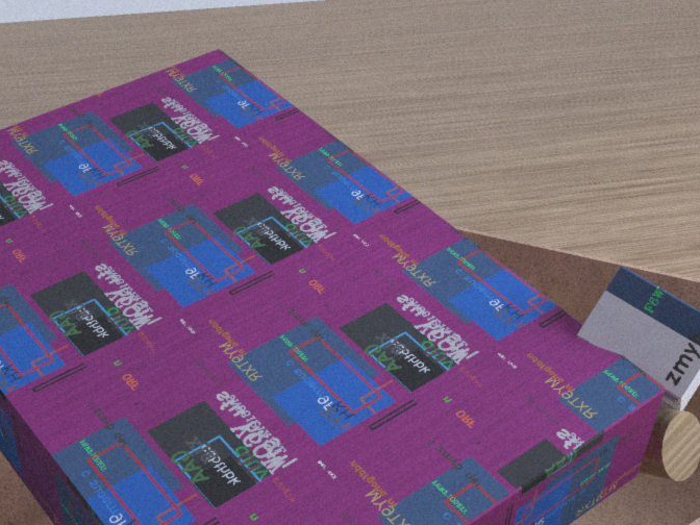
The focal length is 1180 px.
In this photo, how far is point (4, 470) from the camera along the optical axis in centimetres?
68.2

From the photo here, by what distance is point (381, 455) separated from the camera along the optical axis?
1.425 ft

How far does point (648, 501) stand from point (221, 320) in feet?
1.092

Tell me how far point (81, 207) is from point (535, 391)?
0.721 ft

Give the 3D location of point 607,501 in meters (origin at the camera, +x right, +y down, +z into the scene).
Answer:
(0.151, 0.140, 0.698)

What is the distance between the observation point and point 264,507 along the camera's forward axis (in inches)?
16.31

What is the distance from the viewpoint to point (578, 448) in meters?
0.442

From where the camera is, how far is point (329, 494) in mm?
420

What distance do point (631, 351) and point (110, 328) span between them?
0.690 ft

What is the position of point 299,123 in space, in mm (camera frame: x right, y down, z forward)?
(-25, -70, 590)

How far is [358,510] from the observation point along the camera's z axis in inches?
16.35

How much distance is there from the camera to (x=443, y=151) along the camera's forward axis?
1.735 meters

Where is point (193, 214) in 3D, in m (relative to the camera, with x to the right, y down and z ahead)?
(-0.071, -0.022, 0.533)

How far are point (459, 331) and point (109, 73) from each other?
2.471m

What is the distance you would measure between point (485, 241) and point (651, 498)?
8.62 inches

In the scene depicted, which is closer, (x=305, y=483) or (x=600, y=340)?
(x=305, y=483)

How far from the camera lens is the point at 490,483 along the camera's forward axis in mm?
427

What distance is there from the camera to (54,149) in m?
0.565

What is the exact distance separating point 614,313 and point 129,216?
21.6 centimetres
